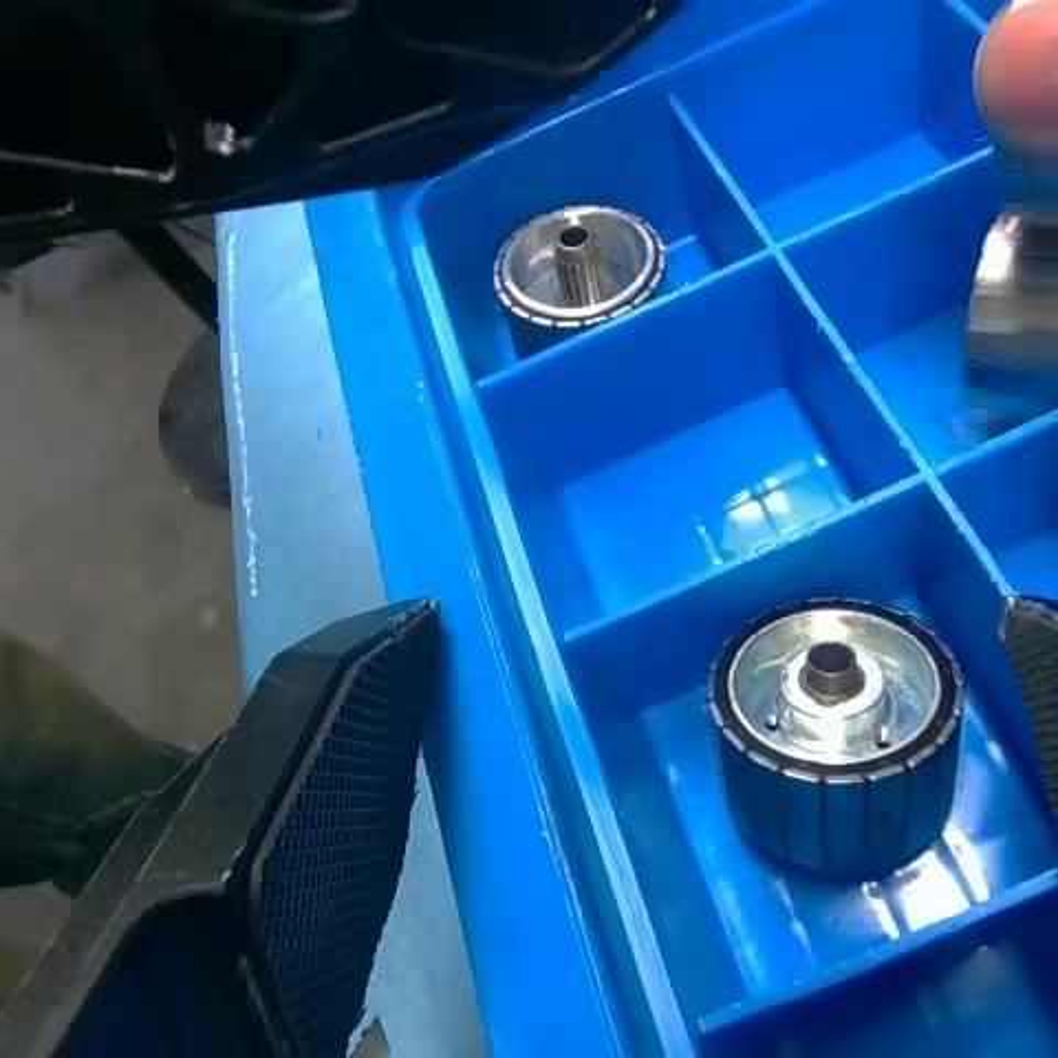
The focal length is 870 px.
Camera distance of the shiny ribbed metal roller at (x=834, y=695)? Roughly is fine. 4 inches.
